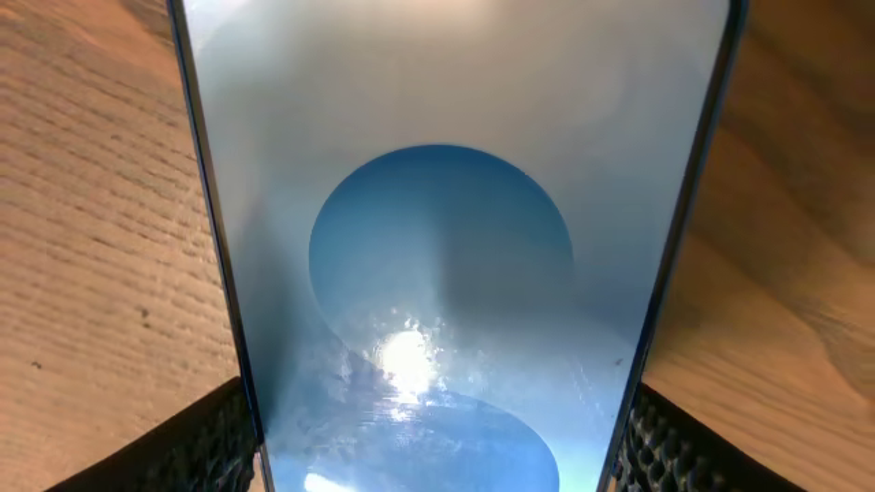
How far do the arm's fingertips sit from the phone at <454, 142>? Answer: Approximately 5.7 centimeters.
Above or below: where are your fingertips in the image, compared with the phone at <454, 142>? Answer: Below.
